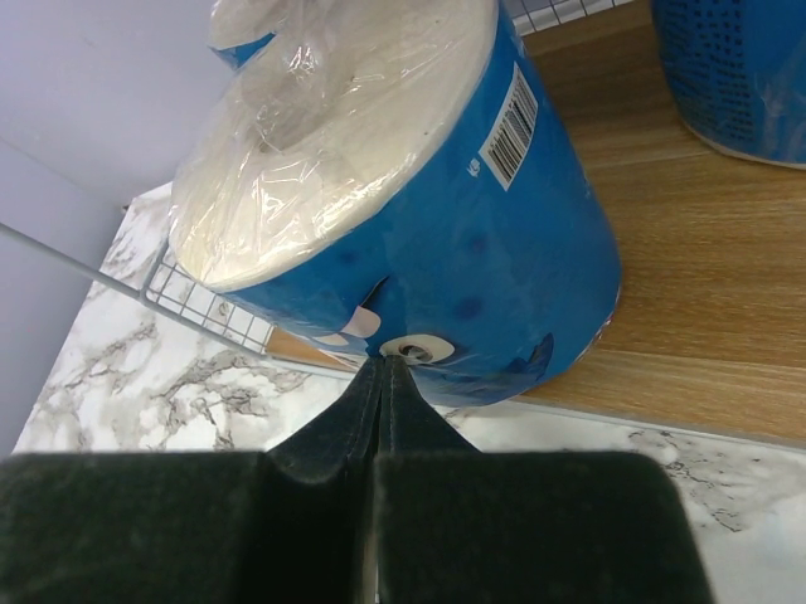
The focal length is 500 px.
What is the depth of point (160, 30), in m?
0.35
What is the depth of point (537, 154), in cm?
11.3
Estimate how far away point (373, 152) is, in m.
0.10
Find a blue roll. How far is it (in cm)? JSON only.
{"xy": [479, 214], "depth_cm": 10.5}
